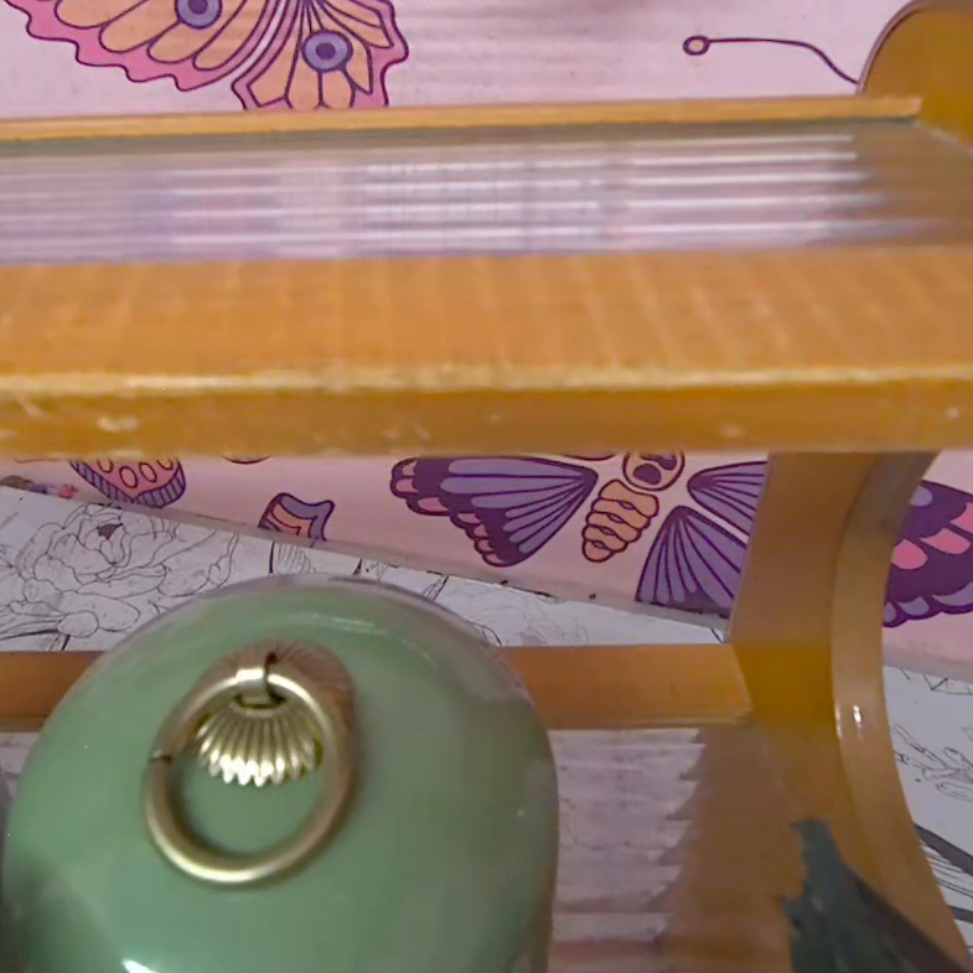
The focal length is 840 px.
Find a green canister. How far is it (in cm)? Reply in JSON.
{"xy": [280, 860], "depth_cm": 9.3}
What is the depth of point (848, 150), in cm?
12.9
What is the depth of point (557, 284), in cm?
8.2
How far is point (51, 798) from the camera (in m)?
0.10
